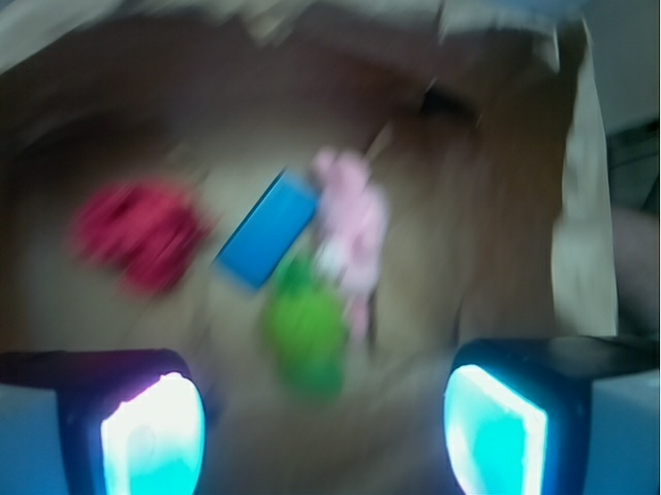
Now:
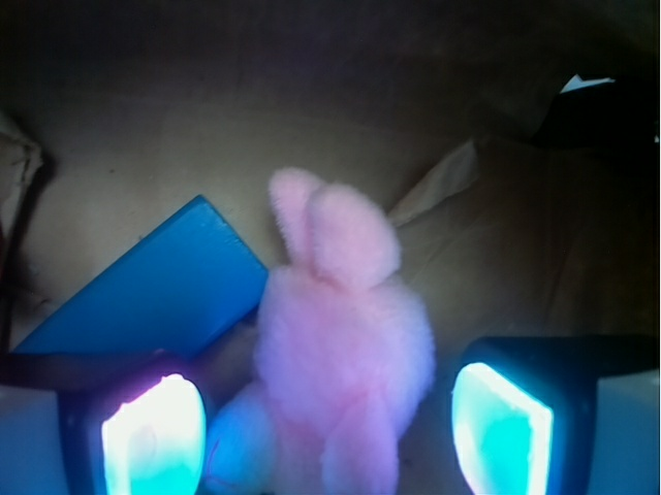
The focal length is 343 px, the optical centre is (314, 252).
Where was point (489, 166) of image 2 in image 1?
[402, 109]
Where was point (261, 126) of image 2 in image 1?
[290, 114]
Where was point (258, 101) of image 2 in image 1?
[285, 102]
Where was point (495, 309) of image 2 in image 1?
[418, 176]
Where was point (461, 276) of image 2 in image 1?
[399, 164]
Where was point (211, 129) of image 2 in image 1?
[266, 121]
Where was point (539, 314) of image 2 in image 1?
[441, 174]
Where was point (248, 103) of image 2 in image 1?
[280, 104]
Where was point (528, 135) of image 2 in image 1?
[418, 88]
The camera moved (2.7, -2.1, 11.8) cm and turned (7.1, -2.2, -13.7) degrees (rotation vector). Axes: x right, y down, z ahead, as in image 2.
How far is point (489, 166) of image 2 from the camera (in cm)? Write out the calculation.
Same point in image 1: (402, 109)
Lens distortion: small
Without the rotation = (402, 109) rotated by (-7.1, 2.2, 13.7) degrees = (438, 180)
Parallax in x = 438 − 489 = -51 px
Pixels from centre = 438 − 314 = 124 px
Depth = (focal length × move right − pixels from centre × move ahead) ÷ parallax = (343 × 2.7 − 124 × 11.8) ÷ (-51) = (926.1 − 1463.2) ÷ (-51) = -537.1 ÷ (-51) = 10.5 cm
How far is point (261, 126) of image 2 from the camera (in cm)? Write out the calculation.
Same point in image 1: (290, 114)
Lens distortion: small
Without the rotation = (290, 114) rotated by (-7.1, 2.2, 13.7) degrees = (331, 161)
Parallax in x = 331 − 261 = 70 px
Pixels from centre = 331 − 314 = 17 px
Depth = (focal length × move right − pixels from centre × move ahead) ÷ parallax = (343 × 2.7 − 17 × 11.8) ÷ 70 = (926.1 − 200.6) ÷ 70 = 725.5 ÷ 70 = 10.4 cm
